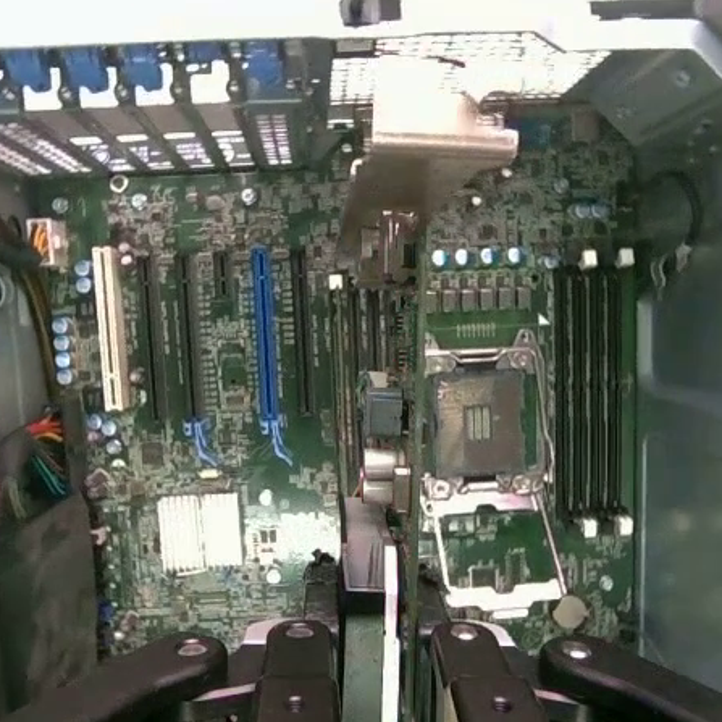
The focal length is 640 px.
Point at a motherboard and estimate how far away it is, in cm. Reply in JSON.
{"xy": [238, 373], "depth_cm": 35.3}
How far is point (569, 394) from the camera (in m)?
0.36
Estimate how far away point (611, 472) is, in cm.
36.4
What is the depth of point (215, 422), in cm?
35.5
